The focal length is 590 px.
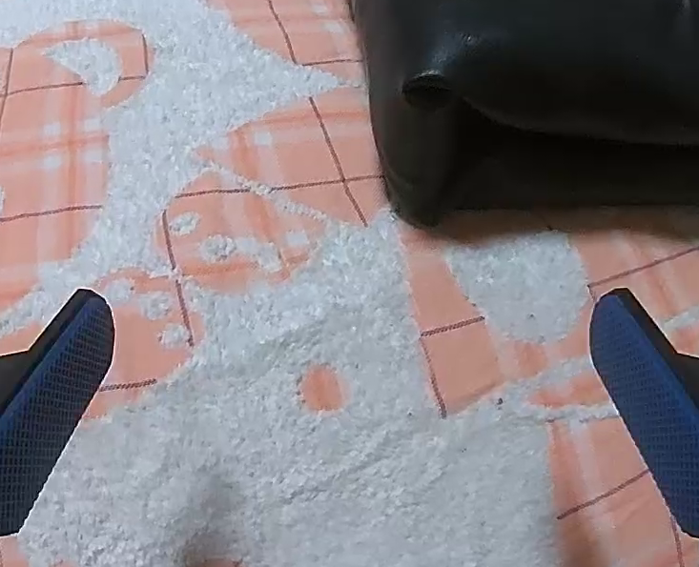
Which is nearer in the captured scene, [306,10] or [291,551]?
[291,551]

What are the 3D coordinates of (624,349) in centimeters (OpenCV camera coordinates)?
(5.1, 1.4, 10.2)

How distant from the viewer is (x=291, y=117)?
25.9 cm

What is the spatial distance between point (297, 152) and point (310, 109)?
0.029m

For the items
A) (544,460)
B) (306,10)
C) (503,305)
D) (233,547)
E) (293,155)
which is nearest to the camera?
(233,547)

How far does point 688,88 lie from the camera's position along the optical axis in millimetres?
188

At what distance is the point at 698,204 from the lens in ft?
0.810

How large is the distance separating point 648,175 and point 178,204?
19.8cm

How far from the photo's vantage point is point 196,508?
0.561ft

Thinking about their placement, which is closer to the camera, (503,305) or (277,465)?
(277,465)

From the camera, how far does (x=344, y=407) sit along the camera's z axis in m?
0.194

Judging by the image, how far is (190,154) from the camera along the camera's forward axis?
24.0 centimetres

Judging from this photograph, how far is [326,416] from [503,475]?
0.062 m

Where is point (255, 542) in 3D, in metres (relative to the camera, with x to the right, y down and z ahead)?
(-0.028, 0.082, 0.169)

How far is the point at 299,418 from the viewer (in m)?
0.190

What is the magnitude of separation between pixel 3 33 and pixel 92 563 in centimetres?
27.4

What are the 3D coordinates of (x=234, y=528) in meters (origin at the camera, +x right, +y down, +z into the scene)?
(-0.035, 0.078, 0.170)

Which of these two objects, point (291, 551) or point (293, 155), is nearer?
point (291, 551)

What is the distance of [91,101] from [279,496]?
19.4cm

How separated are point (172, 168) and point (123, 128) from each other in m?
0.035

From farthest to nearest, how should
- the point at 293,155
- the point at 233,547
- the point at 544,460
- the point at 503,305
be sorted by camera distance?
the point at 293,155 → the point at 503,305 → the point at 544,460 → the point at 233,547

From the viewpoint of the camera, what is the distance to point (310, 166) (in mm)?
244

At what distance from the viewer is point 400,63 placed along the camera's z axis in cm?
18.3
